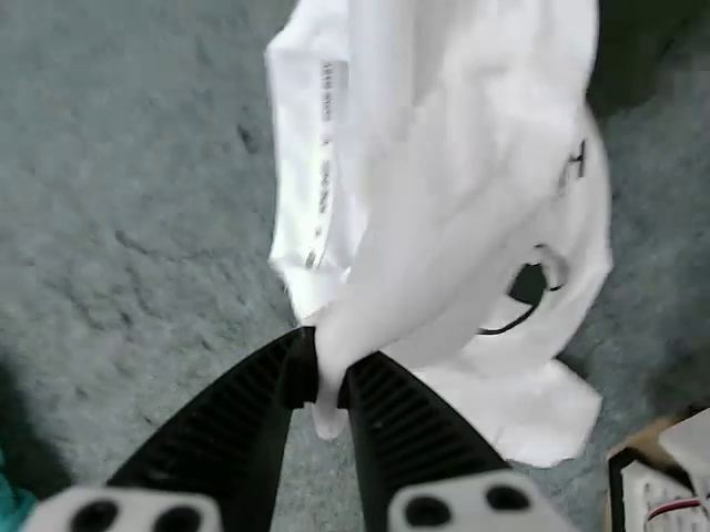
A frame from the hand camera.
**Distance, pixel (675, 177) to the table located at (122, 222)? Give it in mm. Leave out the unit.**
319

**What depth would a depth sensor at the camera report for the table located at (122, 222)? Give it in mm. Leave out the unit.**
308

**What depth does the camera see pixel (216, 310) at? Give it in mm. Leave out the unit.**
304

**Is pixel (675, 177) less than 400 mm from the camera?**
Yes.

**What distance separates pixel (118, 392) from pixel (216, 310)? Give it in mm. Leave out the unit.**
81

**How far into the scene is pixel (657, 114), counting from the camera? Give it in mm. Leave out the unit.**
278

**What depth does the camera see pixel (58, 366) at? Give it in mm. Leave out the unit.**
315

**Quick one: depth of pixel (582, 360)? Give it in mm. Leave out the unit.**
284

